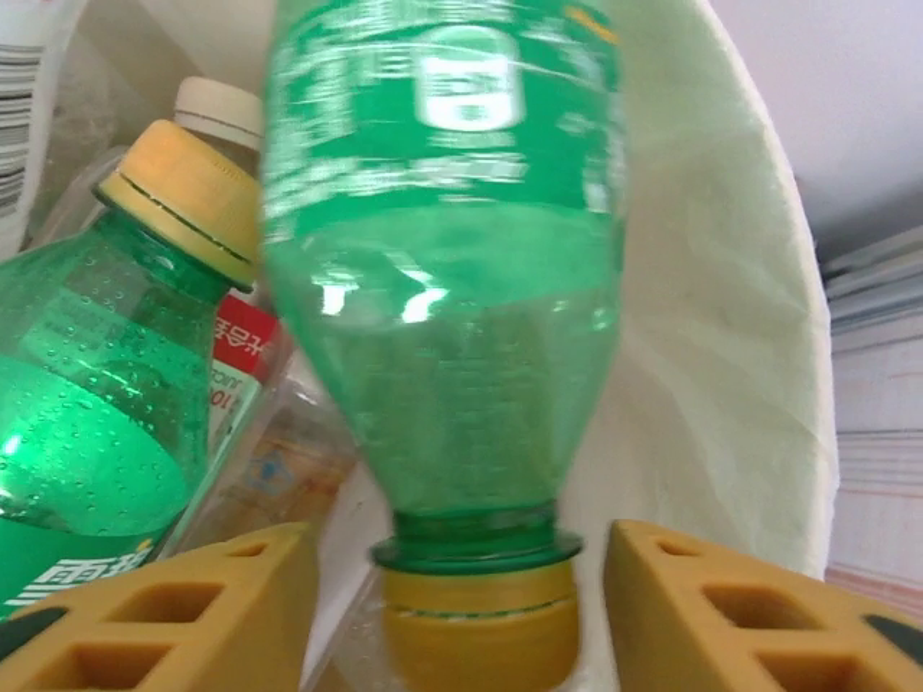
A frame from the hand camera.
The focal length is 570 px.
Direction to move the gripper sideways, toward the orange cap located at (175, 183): left.
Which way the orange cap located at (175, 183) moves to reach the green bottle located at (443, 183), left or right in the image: right.
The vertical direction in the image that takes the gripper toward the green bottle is up.
